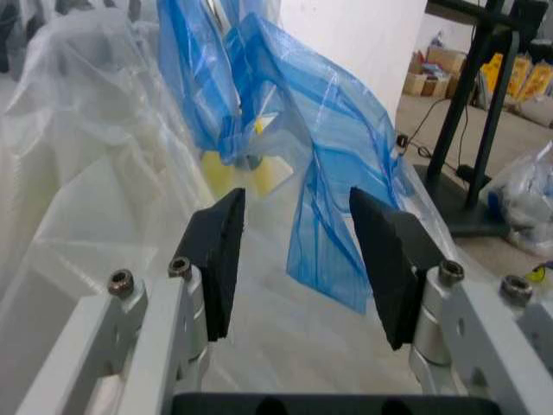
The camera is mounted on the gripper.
**Estimate the true distance between pixel (433,64) and pixel (42,102). Measure in centimetres. Just the number.**
455.6

**Depth to pixel (75,28), please. Measure in centimetres. Just the number.**
18.3

**How far is pixel (521,80) to pixel (75,28), in centimetres? Just the number.**
470.4

**What's the range from the camera to pixel (42,102), in centimetres? Just the number.**
18.3

**Say the depth of pixel (496,115). Measure in centimetres. Just the number.**
105.6

**Compare the depth of pixel (521,80) and pixel (24,106); which is closer to the camera?**
pixel (24,106)

